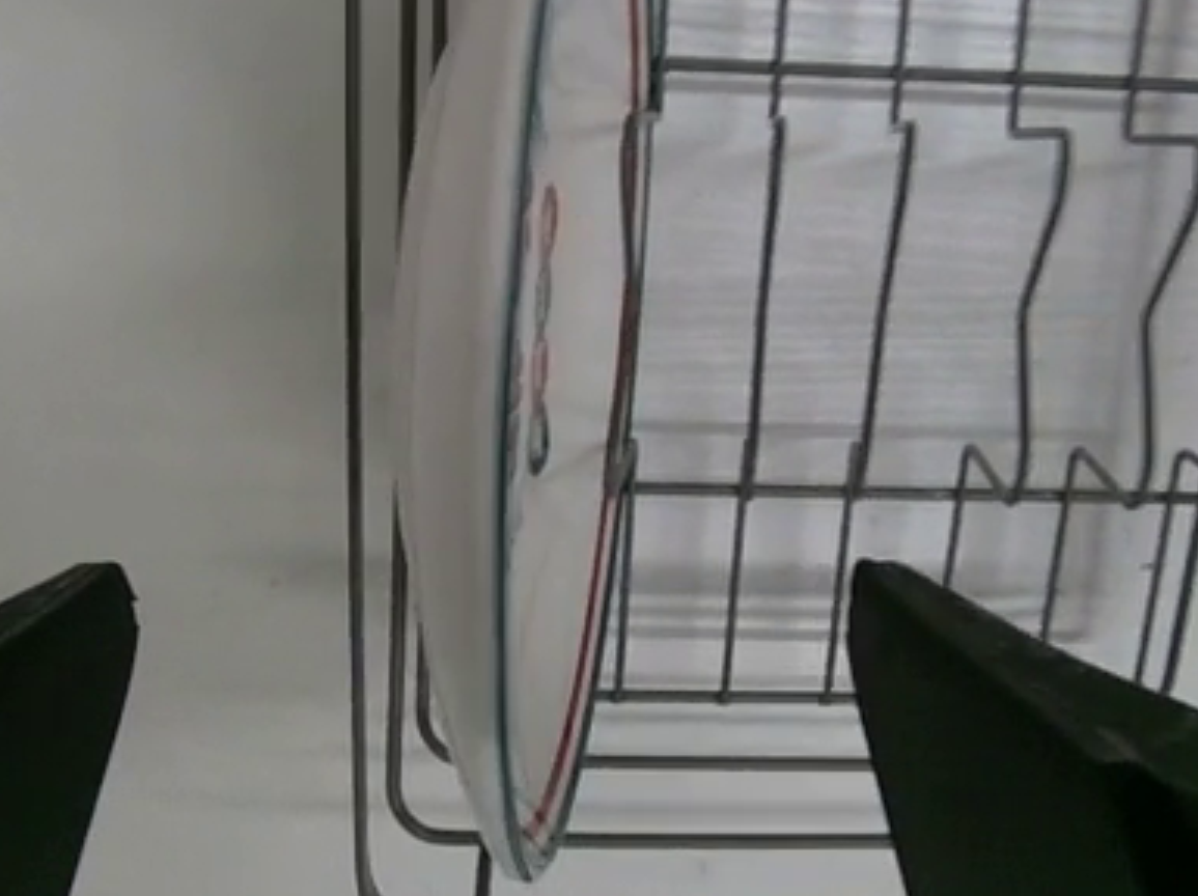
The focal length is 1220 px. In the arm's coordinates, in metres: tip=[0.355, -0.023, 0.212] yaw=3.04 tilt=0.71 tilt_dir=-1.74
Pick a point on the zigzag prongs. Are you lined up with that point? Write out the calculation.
Zigzag prongs: pixel (1025, 353)
Where the gripper would land if it went straight down: (480, 583)
Offset right in the picture ≈ 0.156 m
Offset up in the picture ≈ 0.008 m
Picture right, in the arm's axes = (cos(yaw), sin(yaw)) = (cos(3.04), sin(3.04)) = (-0.995, 0.101)
Picture up, in the arm's axes = (-sin(yaw), cos(yaw)) = (-0.101, -0.995)
Move = offset right * picture right + offset up * picture up = 0.156 * (-0.995, 0.101) + 0.008 * (-0.101, -0.995) = (-0.156, 0.008) m
New position = tip + move = (0.355, -0.023) + (-0.156, 0.008) = (0.199, -0.015) m
Distance to move = sqrt((-0.156)^2 + 0.008^2) = 0.156 m
Lined up (within 0.02 m)? 0.156 >= 0.02, so no
